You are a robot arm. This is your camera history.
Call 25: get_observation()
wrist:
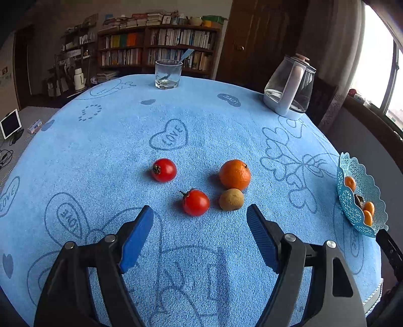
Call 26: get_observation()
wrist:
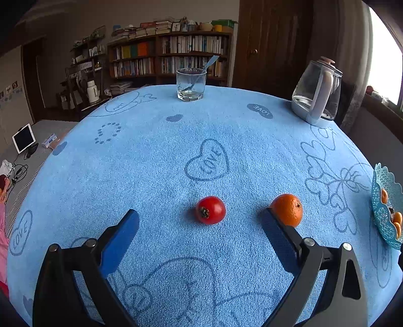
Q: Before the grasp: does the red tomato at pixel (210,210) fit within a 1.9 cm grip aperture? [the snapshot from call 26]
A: No
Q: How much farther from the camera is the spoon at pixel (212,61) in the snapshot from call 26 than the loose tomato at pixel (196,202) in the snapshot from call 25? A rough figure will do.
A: 13 cm
